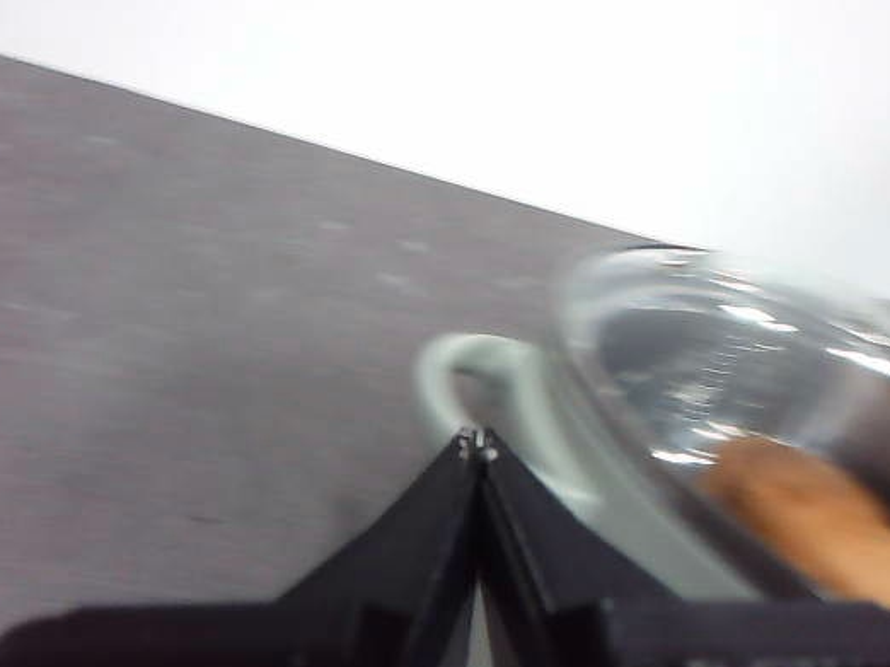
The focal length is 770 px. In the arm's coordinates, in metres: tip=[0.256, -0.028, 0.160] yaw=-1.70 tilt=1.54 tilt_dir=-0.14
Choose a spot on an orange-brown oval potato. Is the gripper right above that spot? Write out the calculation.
Orange-brown oval potato: pixel (814, 521)
Where the gripper would land: below the picture
Gap right in the picture: about 0.152 m
Gap up in the picture: about 0.119 m
Picture right, in the arm's axes = (cos(yaw), sin(yaw)) = (cos(-1.70), sin(-1.70)) = (-0.129, -0.992)
Picture up, in the arm's axes = (-sin(yaw), cos(yaw)) = (0.992, -0.129)
Move = gap right * picture right + gap up * picture up = 0.152 * (-0.129, -0.992) + 0.119 * (0.992, -0.129) = (0.098, -0.166) m
Goal = tip + move = (0.256, -0.028) + (0.098, -0.166) = (0.354, -0.194) m
Length of the move = sqrt(0.098^2 + (-0.166)^2) = 0.193 m
Lined up (within 0.02 m)? 0.193 >= 0.02, so no
